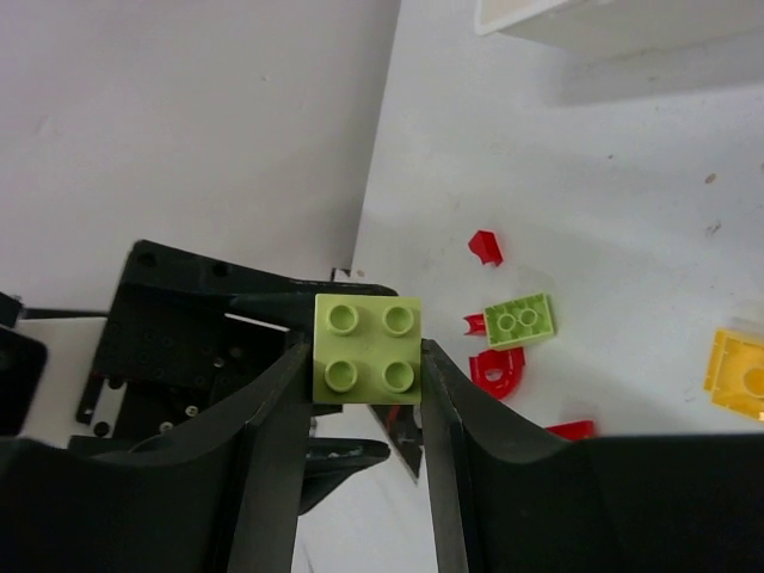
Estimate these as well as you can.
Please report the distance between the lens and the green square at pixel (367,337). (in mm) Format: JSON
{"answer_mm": 133}
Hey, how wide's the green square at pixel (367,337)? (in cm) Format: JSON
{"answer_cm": 2.9}
